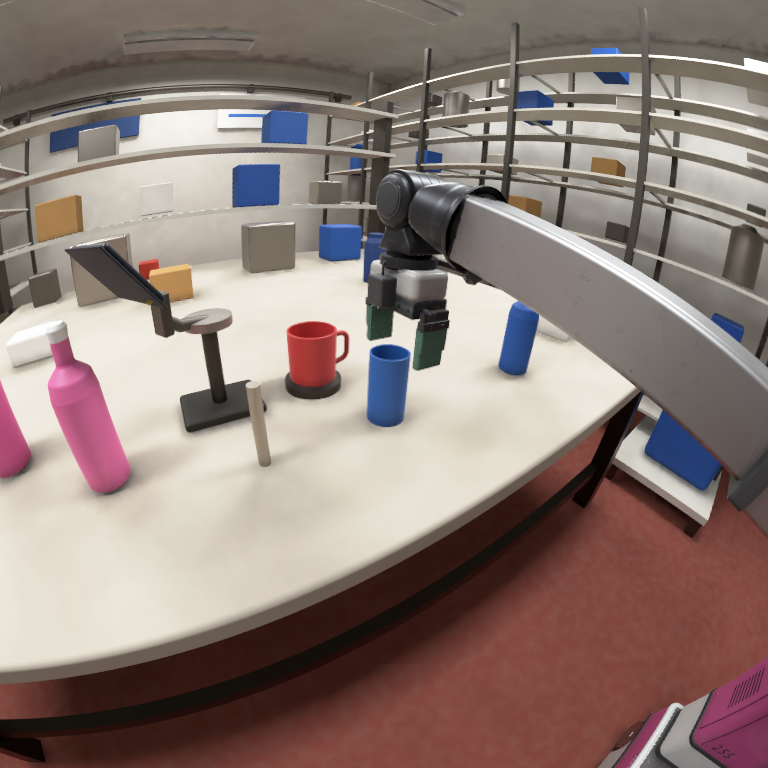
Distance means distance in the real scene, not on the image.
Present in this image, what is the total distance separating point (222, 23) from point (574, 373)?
467.6cm

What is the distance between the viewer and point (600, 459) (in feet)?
4.371

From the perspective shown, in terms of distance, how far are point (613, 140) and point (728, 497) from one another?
2950mm

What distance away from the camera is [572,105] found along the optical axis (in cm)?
211.2

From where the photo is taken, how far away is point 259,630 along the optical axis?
35.68 inches

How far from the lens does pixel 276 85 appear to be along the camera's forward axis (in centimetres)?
373.7

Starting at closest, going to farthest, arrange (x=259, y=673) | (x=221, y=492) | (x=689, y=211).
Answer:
(x=221, y=492), (x=259, y=673), (x=689, y=211)

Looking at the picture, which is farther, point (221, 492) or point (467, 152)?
point (467, 152)

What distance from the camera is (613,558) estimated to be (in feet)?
3.843

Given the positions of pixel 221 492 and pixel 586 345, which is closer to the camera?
pixel 586 345

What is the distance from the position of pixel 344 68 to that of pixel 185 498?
609.3cm

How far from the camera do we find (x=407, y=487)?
505 millimetres

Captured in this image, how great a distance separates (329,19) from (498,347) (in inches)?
165.66

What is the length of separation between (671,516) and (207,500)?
6.640ft

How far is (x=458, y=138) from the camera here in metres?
3.083

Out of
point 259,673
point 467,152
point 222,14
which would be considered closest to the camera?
point 259,673

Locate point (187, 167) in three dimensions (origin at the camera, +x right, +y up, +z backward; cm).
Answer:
(-267.1, 294.2, -371.3)

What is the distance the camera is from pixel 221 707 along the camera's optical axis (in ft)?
2.123

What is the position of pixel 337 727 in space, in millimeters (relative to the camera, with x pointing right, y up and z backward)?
(-129, -950, -655)

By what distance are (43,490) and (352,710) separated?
94.4cm

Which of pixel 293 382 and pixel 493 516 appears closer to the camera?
pixel 293 382

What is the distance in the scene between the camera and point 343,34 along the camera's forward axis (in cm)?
278.5

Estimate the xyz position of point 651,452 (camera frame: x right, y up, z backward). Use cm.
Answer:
(143.6, -36.8, -151.7)
